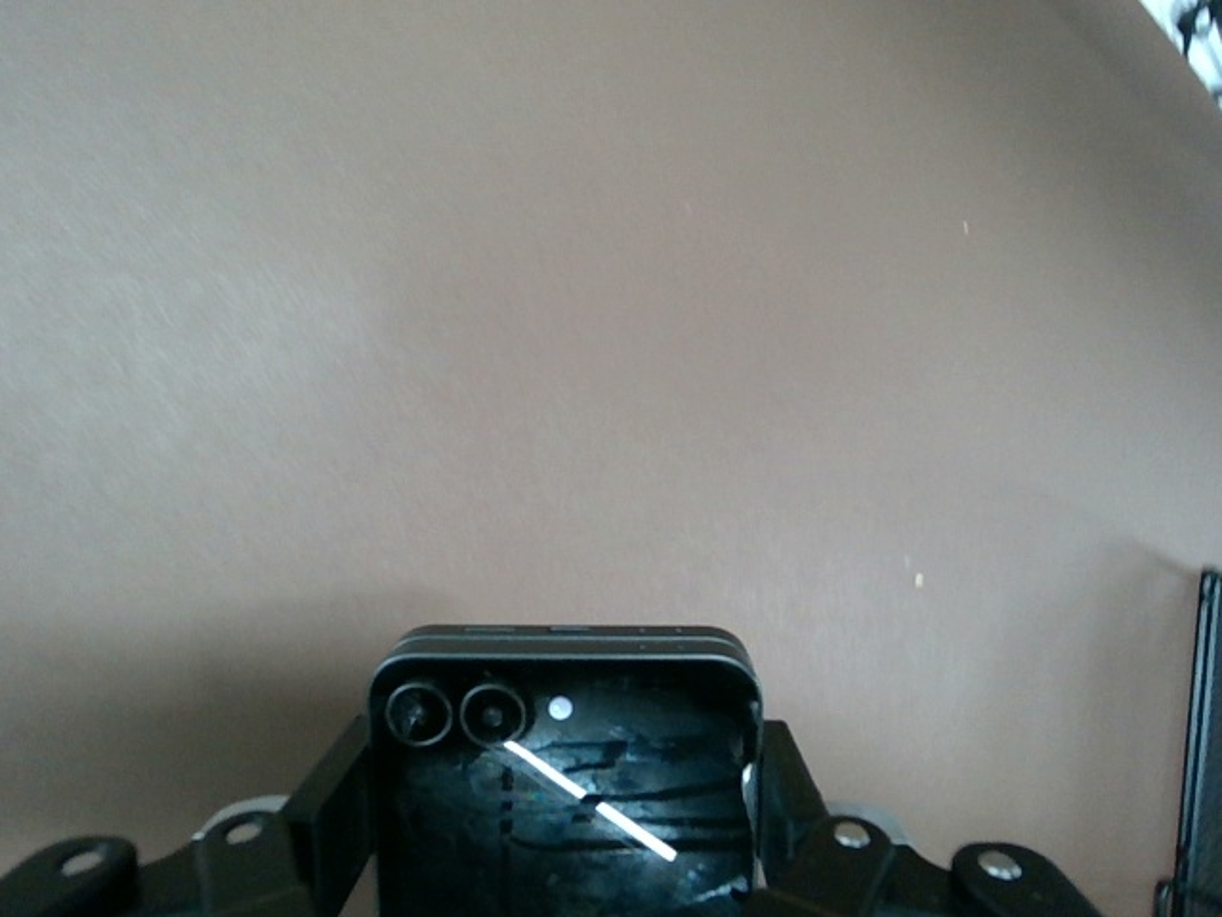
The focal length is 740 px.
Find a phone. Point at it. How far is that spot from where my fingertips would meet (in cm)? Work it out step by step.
Where the fingertips would meet: pixel (570, 746), depth ≈ 16.4 cm
Phone: pixel (566, 768), depth ≈ 13.3 cm
Forward = object depth - fingertip depth = 13.3 - 16.4 = -3.1 cm
Right of the fingertips ≈ 0.1 cm
Down from the fingertips ≈ -0.8 cm
Distance = √(forward² + right² + down²) = √((-3.1)² + 0.1² + (-0.8)²) = 3.2 cm
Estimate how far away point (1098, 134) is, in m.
0.313
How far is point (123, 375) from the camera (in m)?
0.153
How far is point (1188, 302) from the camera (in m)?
0.336
